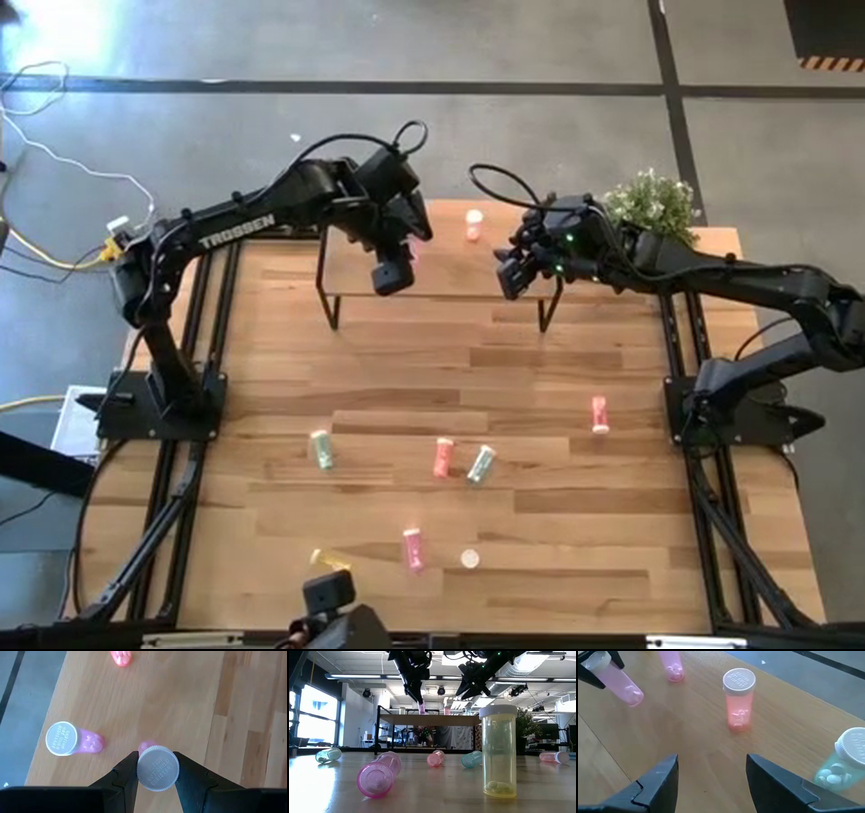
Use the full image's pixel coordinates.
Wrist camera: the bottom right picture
(1) Fingertips to the pink bottle at (618, 682), what's the distance, in inches? Leave out the unit.
Solution: 5.9
